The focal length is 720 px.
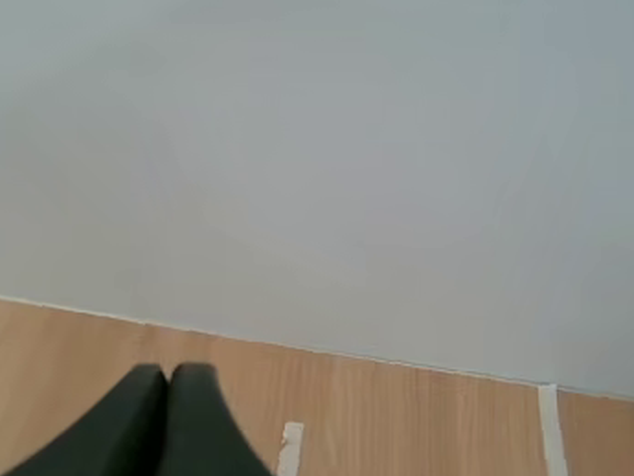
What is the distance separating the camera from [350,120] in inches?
14.11

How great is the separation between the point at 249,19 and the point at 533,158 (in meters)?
0.157

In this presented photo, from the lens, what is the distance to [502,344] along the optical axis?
0.475m

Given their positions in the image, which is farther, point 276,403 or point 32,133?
point 276,403

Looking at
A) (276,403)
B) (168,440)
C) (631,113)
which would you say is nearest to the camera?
(168,440)

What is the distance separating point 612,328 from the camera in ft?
1.477

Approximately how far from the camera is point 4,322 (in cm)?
49.6

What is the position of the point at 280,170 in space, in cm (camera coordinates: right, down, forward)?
(-2.1, -3.7, 38.9)

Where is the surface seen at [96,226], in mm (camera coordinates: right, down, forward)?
(-140, -7, 442)

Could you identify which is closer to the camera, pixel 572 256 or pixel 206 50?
pixel 206 50

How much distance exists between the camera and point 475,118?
349 millimetres

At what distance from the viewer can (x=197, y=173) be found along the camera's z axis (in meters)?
0.399

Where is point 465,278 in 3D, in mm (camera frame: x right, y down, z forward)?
(87, 24, 434)

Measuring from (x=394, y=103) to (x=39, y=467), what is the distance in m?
0.295

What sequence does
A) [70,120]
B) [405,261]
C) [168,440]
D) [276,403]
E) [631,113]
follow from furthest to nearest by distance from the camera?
[276,403] > [405,261] > [70,120] > [631,113] > [168,440]

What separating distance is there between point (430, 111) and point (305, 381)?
220 millimetres

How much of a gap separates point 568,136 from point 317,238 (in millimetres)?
150

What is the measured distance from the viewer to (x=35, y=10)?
1.080ft

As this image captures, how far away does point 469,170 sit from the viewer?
373mm

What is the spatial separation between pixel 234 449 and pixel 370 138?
29.1cm

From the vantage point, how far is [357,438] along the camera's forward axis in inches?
18.18

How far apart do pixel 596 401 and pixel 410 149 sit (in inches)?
9.66

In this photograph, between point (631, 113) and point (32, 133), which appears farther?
point (32, 133)
